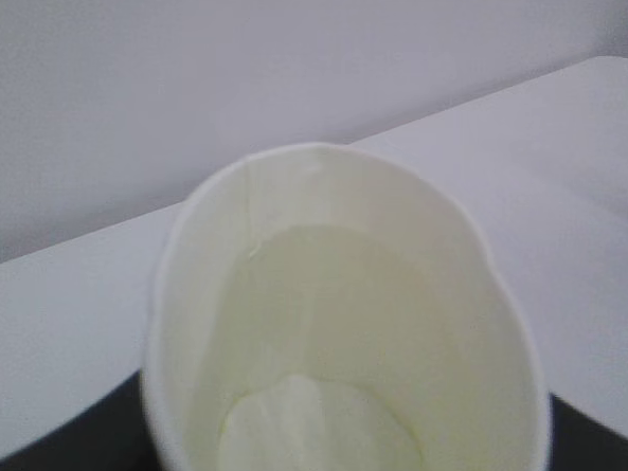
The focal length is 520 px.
Which one is closer up, pixel [103, 219] or pixel [164, 29]?
=> pixel [164, 29]
Which one is closer up, pixel [622, 66] or pixel [556, 303]?
=> pixel [556, 303]
Which one is closer up, pixel [522, 109] or pixel [524, 283]?
=> pixel [524, 283]
